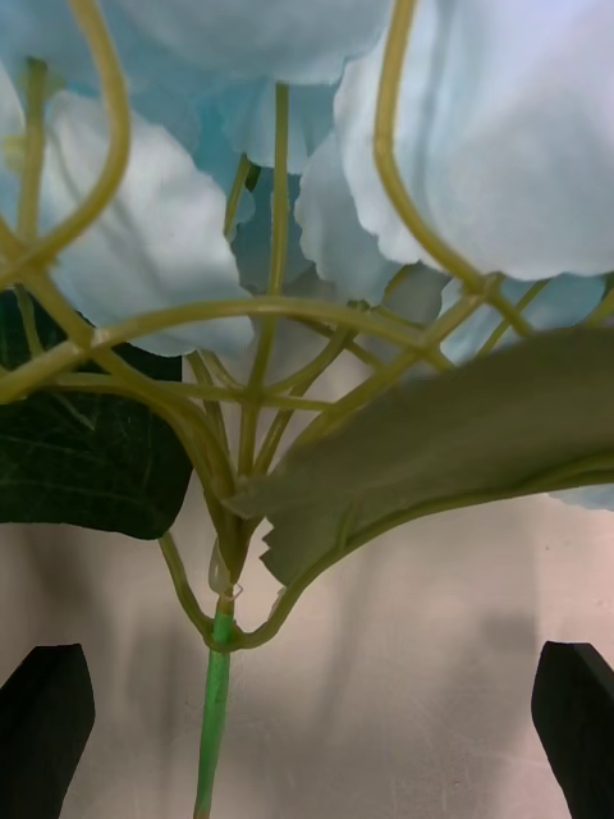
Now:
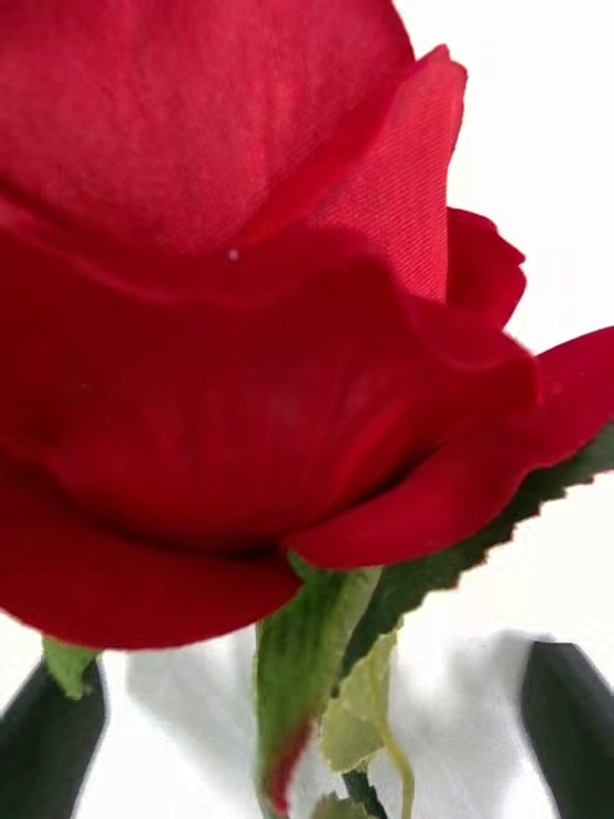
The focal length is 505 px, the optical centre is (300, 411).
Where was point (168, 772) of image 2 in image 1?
out of view
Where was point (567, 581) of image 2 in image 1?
out of view
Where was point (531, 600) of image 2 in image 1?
out of view
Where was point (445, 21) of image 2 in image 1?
out of view
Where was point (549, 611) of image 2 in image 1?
out of view
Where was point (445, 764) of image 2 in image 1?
out of view
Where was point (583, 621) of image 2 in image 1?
out of view
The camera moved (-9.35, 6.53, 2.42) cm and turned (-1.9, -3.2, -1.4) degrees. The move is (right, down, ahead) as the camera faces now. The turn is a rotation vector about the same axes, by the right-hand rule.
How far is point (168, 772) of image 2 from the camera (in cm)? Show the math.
Match in image 1: out of view, so can't triangulate
Estimated depth: about 11.2 cm
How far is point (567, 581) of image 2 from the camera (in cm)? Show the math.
Match in image 1: out of view, so can't triangulate
Estimated depth: about 9.8 cm
